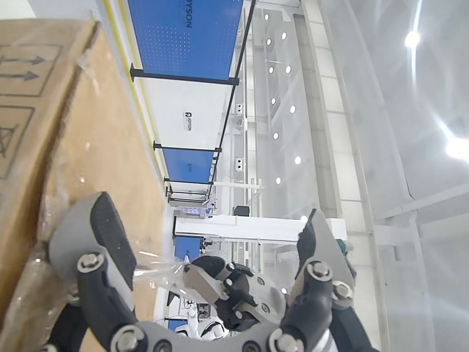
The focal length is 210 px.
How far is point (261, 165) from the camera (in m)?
8.98
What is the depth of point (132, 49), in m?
2.08
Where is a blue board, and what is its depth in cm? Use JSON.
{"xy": [185, 8], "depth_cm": 166.9}
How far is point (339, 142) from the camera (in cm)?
691.9
